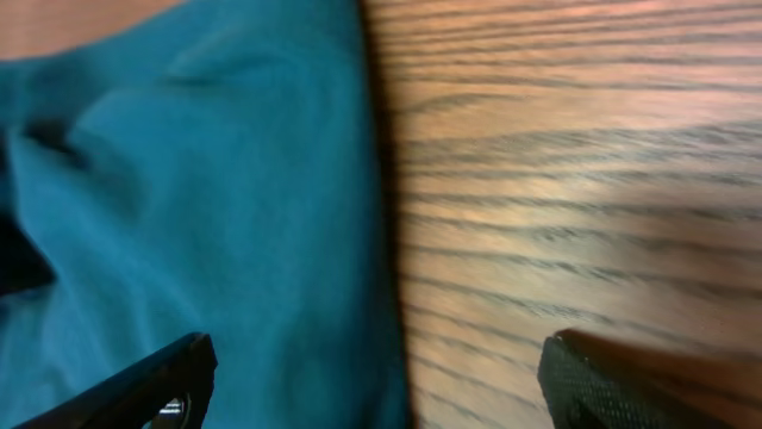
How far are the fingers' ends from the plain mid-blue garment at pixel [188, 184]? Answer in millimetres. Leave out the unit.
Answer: 110
